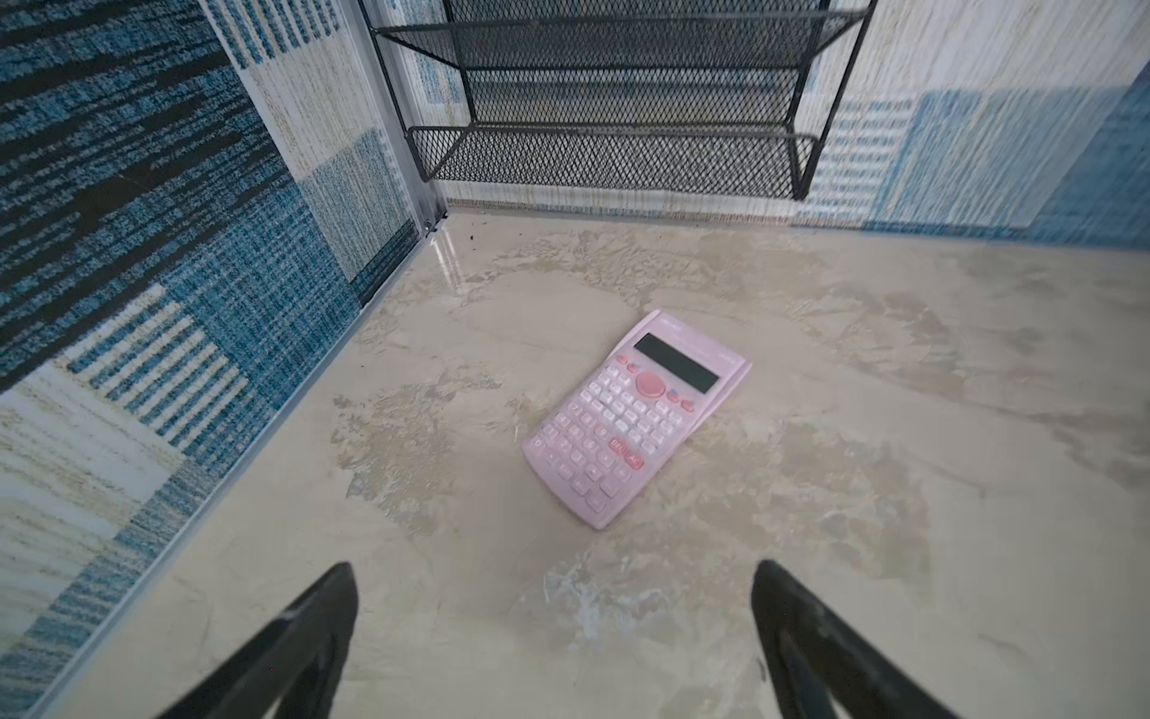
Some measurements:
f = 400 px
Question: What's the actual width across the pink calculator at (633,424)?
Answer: about 7.5 cm

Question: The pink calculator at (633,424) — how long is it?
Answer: about 15.1 cm

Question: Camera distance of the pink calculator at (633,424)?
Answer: about 25.9 cm

